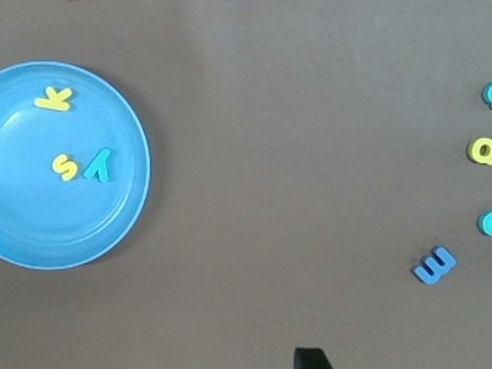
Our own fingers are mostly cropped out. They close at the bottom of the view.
Measured from the fingertips, the blue plate located at (x=5, y=168) is 16.7 in away.
